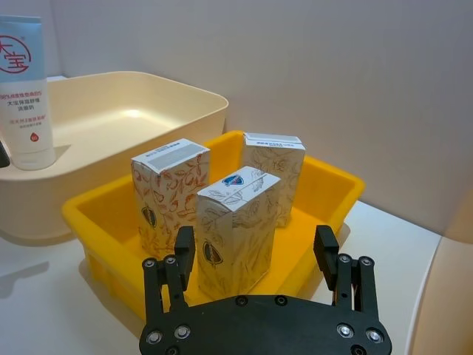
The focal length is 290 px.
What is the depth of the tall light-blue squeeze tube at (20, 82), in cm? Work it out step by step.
Actual size: about 17.7 cm
Edge pixels: (14, 15), (30, 170)
Apparent size = sqrt((30 - 14)^2 + (170 - 15)^2) = 156 px
Depth = focal length * actual size / apparent size = 290 * 17.7 / 156 = 32.9 cm
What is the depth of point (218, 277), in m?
0.23
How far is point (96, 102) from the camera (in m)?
0.52
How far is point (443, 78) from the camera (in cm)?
31.2
